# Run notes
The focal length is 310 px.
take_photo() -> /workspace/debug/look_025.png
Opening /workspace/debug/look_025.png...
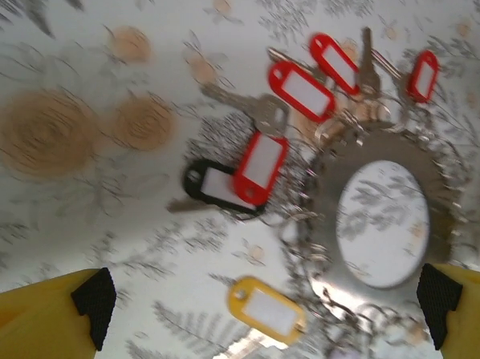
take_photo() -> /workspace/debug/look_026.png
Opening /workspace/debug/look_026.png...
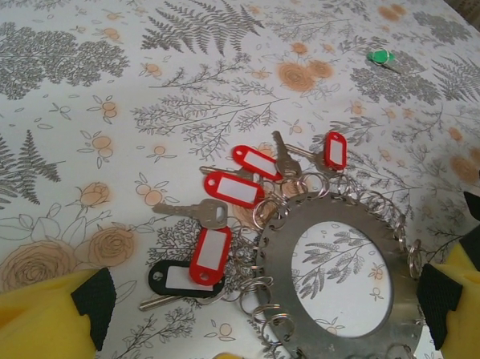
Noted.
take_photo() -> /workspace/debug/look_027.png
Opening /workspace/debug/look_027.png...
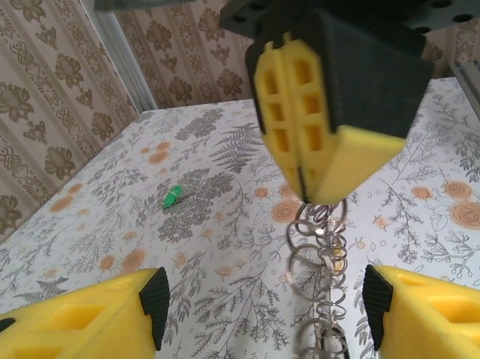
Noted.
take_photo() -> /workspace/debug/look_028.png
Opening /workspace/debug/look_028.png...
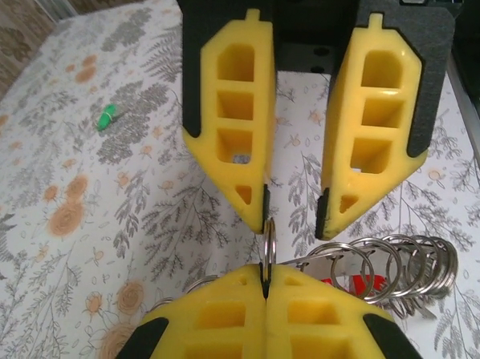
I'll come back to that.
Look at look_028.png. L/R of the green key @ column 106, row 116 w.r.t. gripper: Left
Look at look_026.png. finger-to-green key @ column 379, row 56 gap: 40.6 centimetres
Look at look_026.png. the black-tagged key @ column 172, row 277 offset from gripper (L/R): 5.8 centimetres left
